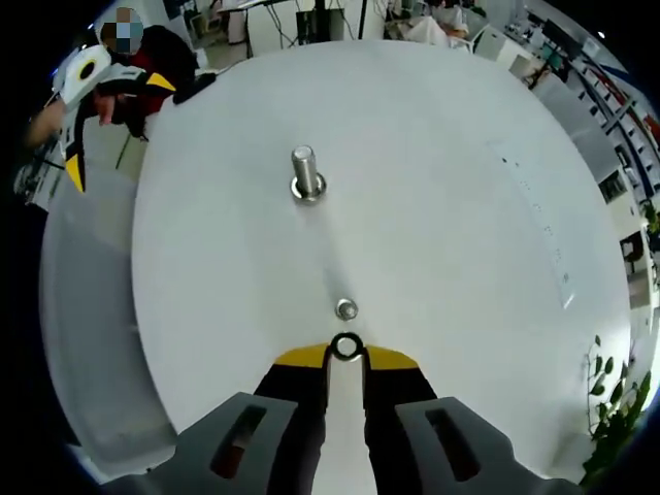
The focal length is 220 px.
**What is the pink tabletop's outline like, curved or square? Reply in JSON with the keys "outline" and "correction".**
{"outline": "curved", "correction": "The tabletop is white, not pink."}

**What is the distance between the small bolt seen at (348,307) and the big bolt seen at (306,171), measured point to point?**
126 mm

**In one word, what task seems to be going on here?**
Assembly

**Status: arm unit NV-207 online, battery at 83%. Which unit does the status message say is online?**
The unit that is online is NV-207.

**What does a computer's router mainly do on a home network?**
Passes data between devices and the internet

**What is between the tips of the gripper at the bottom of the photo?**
A metal ring

